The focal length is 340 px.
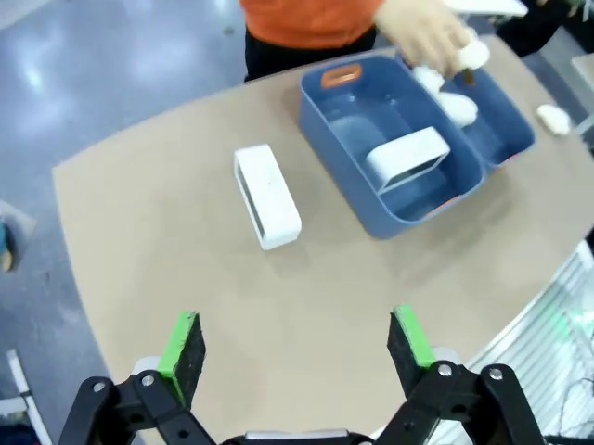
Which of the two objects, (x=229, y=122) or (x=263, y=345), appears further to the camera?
(x=229, y=122)

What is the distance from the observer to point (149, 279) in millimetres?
434

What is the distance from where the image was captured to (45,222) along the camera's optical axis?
1.26 m

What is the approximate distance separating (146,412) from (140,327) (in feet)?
1.22

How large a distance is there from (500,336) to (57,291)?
157.0 centimetres

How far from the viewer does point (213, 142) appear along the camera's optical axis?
518mm

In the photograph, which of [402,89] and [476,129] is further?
[476,129]

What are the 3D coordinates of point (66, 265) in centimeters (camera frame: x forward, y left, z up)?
(121.1, 99.4, -16.4)

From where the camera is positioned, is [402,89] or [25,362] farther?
[25,362]

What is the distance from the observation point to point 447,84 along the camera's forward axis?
0.63 m

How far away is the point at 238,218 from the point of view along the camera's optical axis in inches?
18.92

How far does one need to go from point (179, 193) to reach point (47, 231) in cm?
123.7

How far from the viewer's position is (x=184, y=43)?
5.774 feet

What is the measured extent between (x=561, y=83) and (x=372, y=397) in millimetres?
3307

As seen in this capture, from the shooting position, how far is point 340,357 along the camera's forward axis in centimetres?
43.3

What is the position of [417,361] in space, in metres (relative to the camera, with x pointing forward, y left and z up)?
(0.101, -0.040, -0.045)

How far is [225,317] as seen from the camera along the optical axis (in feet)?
1.42

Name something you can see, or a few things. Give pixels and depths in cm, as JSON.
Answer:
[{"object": "loose clock", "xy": [267, 197], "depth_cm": 42.1}]
